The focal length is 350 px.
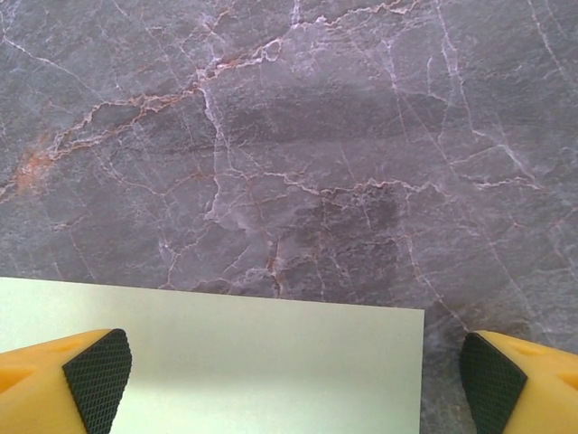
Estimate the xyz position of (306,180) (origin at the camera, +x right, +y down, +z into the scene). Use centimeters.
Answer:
(0.4, -1.0, 10.1)

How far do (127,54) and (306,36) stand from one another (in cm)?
5.6

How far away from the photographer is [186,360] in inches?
4.11

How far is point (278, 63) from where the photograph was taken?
10.3 cm

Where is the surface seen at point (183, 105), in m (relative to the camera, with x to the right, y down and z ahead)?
(-0.033, -0.033, 0.107)

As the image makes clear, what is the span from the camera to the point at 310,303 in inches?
3.93

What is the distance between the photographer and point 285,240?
0.101 metres

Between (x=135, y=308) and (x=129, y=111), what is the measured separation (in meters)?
0.061

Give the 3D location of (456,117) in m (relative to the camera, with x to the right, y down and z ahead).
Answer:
(0.045, -0.026, 0.096)

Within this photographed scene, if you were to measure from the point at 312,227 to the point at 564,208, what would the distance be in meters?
0.066

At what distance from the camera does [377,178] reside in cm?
9.8

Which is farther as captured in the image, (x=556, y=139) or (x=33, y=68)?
(x=33, y=68)

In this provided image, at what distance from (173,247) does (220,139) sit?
3.5 cm

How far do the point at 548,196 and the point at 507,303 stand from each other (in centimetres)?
3.0

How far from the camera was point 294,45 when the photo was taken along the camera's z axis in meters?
0.103

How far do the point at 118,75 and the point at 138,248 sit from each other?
0.055 m

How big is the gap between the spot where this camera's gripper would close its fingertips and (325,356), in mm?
12

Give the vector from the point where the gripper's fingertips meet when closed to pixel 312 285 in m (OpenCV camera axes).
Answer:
(0.005, -0.015, 0.007)

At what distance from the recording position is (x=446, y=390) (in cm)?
9.4

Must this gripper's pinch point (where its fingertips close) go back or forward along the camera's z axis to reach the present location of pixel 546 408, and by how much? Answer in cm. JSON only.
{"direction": "back", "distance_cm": 3.1}

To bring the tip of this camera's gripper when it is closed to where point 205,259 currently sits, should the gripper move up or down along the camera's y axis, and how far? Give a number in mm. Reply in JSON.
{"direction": "up", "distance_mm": 22}

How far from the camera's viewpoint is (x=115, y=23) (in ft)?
0.364

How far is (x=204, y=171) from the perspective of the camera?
0.345ft

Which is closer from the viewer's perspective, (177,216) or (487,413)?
(487,413)
